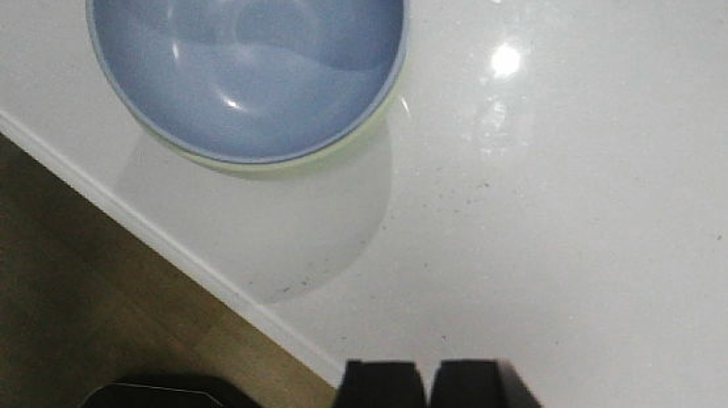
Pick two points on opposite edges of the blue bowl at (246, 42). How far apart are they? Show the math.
Actual size ≈ 12.7 cm
Edges: (96, 51), (401, 51)
Size in pixels = 401 − 96 = 305 px
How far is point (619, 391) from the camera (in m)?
0.304
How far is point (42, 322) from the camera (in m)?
1.040
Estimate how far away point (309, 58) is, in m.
0.335
